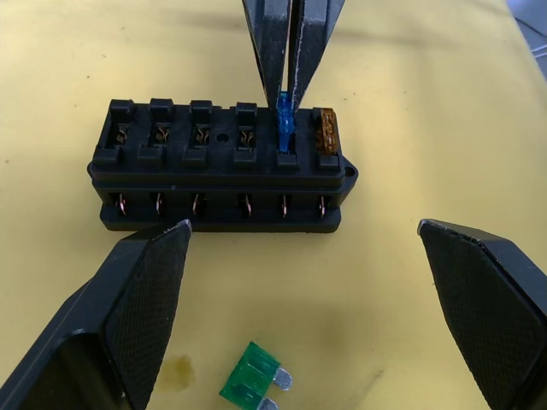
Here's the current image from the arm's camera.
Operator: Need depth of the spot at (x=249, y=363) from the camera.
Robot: Approximately 0.113 metres.
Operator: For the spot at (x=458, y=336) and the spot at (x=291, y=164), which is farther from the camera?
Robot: The spot at (x=291, y=164).
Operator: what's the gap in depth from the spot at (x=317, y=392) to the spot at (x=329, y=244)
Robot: Approximately 0.029 metres.
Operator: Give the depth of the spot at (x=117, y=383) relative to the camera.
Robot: Approximately 0.061 metres.
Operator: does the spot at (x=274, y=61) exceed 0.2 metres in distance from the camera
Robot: No.
